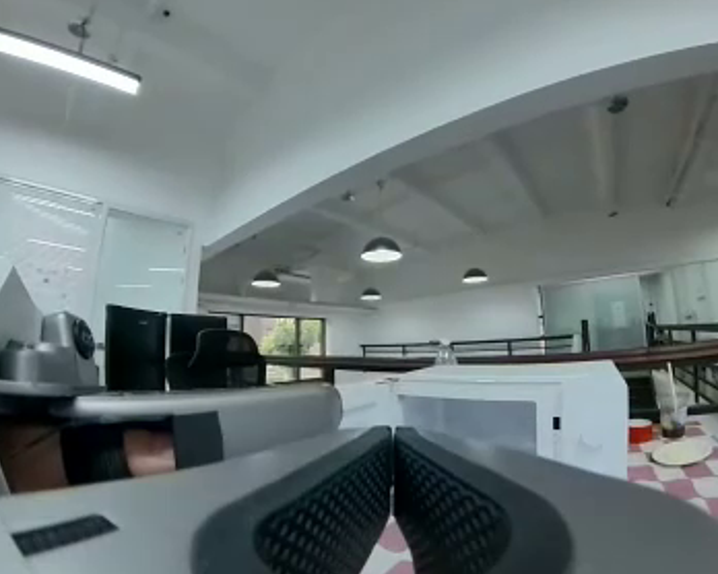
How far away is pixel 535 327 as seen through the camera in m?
5.057

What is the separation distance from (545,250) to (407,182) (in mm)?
2933

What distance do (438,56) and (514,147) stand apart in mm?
2495

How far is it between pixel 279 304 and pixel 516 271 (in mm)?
4611

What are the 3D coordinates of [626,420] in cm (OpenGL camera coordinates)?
(36.6, -19.2, -32.2)

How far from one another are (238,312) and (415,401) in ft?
18.253

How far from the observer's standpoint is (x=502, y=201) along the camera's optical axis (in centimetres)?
471.8

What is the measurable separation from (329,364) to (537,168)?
3923mm

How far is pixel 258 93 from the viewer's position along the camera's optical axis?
9.351 ft

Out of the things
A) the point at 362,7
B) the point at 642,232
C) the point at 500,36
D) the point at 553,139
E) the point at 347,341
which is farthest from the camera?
the point at 347,341

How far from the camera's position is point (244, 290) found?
5760mm

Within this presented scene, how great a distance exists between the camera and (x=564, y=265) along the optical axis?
4.799 metres

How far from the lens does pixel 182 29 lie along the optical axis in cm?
215.4

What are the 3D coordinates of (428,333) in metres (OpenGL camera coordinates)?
(1.370, -0.937, -6.056)

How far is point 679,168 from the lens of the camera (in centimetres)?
274.8

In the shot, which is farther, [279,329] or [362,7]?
[279,329]

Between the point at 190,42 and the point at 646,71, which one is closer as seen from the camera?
the point at 646,71

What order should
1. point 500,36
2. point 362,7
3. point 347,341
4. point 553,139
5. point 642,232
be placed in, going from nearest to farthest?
point 500,36
point 362,7
point 553,139
point 642,232
point 347,341

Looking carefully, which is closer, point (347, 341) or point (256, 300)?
point (256, 300)

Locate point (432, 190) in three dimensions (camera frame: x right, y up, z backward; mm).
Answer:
(1108, 1484, -4555)

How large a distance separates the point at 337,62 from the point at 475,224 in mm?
4026

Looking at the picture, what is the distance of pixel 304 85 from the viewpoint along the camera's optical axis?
8.170ft

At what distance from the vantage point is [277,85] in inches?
111.49
